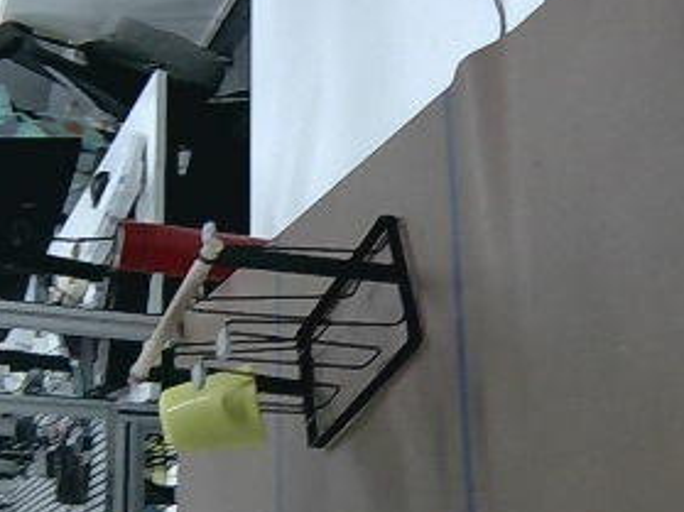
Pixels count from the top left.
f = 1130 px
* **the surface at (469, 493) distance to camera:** 0.824 meters
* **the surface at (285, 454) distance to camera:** 1.188 meters
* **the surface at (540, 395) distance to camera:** 0.752 meters
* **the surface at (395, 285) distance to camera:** 0.962 meters
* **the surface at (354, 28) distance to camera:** 1.420 meters
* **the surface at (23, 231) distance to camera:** 2.427 meters
